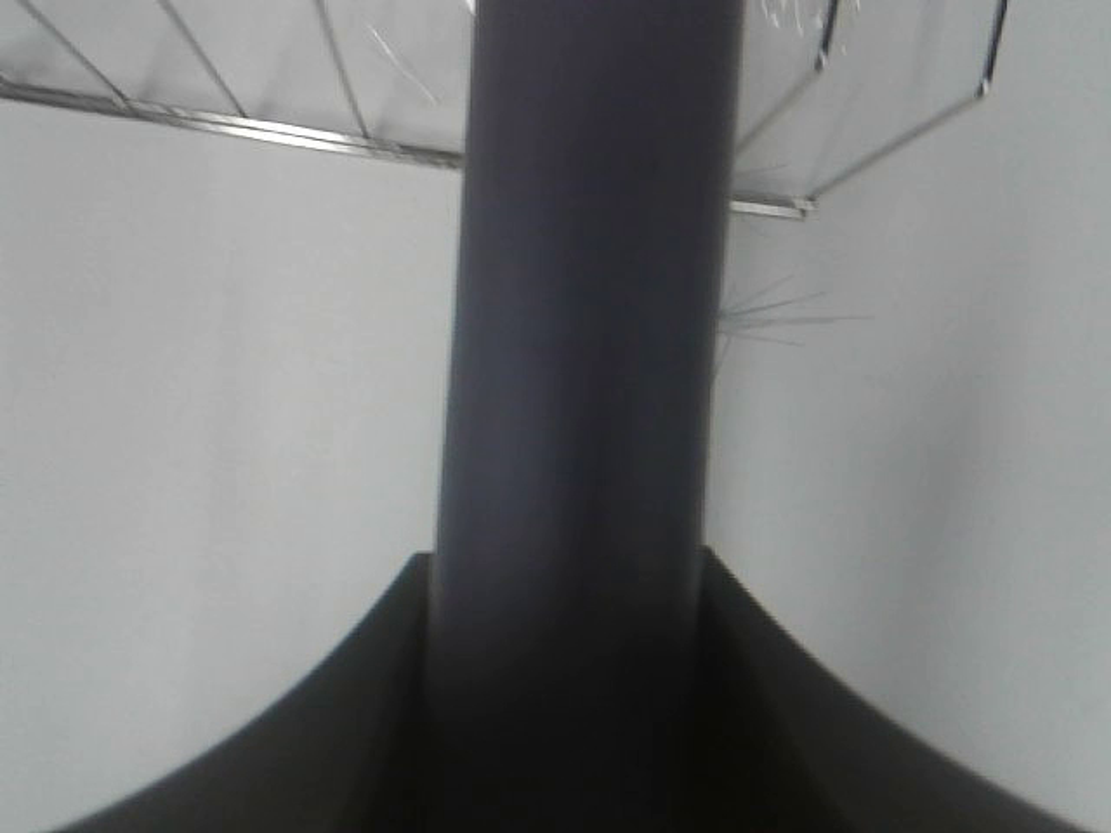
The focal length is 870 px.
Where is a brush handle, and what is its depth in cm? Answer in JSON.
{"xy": [582, 384], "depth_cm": 9.1}
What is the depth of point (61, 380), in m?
0.28
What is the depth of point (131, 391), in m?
0.28
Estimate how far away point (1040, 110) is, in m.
0.31
